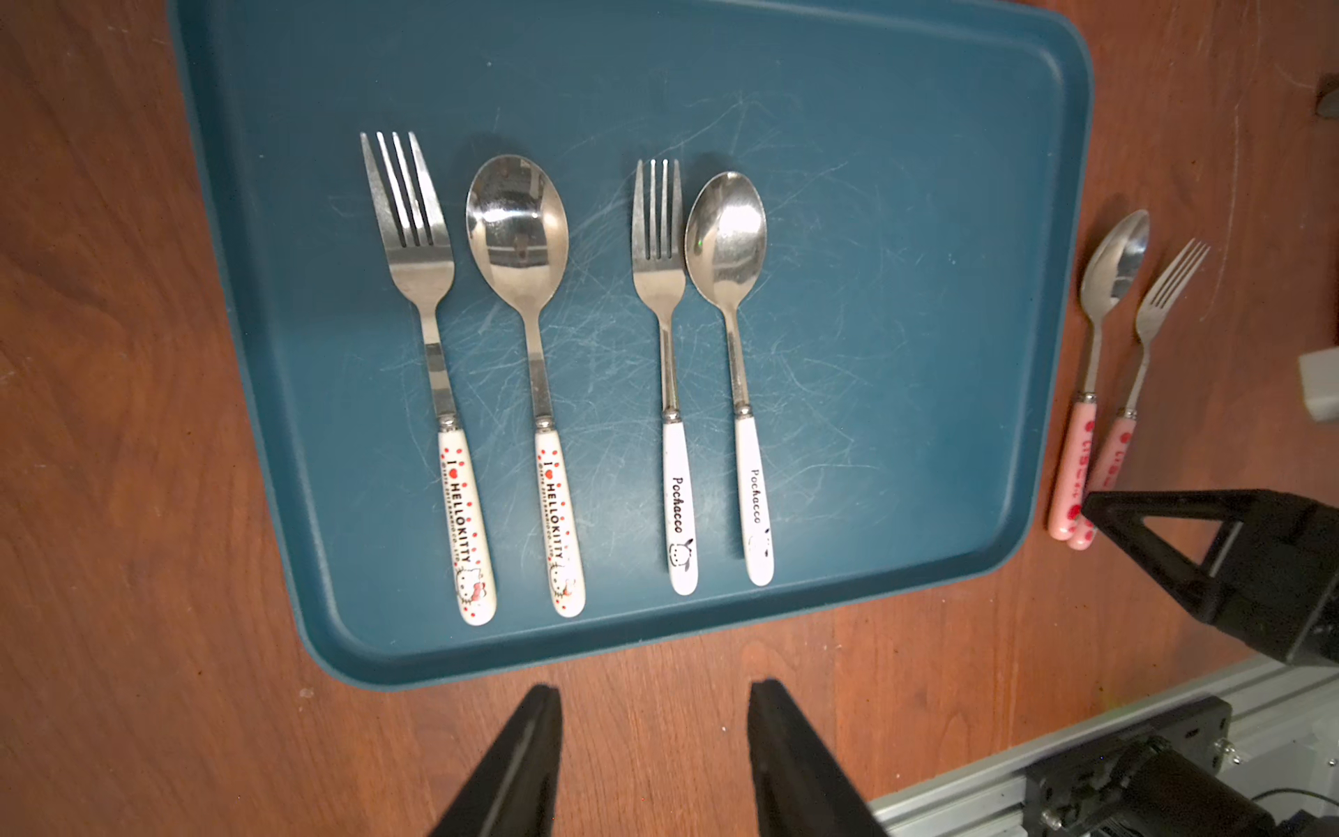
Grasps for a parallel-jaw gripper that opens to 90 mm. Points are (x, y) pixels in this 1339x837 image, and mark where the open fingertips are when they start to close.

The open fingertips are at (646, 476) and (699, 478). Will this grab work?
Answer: Yes

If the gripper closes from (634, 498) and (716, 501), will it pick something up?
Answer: Yes

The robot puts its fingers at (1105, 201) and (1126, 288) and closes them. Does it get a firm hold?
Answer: No

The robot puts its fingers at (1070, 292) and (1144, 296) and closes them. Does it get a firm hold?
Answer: No

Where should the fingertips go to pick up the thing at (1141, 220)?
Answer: [[1074, 259], [1153, 248]]

